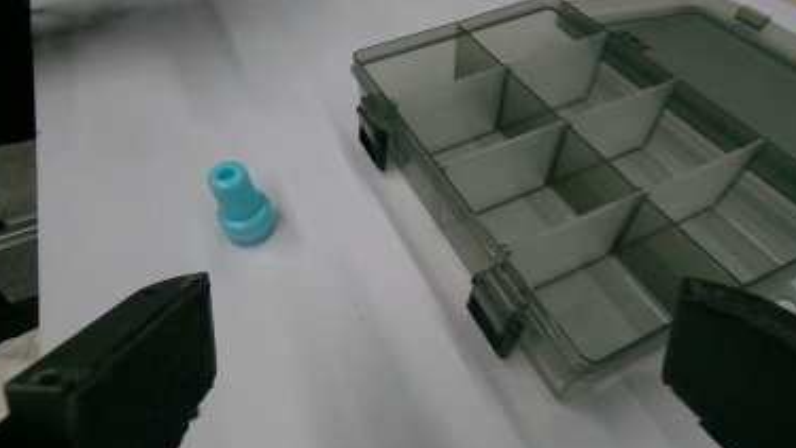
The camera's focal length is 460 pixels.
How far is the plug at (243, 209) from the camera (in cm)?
21.7
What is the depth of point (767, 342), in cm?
6.4
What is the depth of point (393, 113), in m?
0.216
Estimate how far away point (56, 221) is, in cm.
24.4
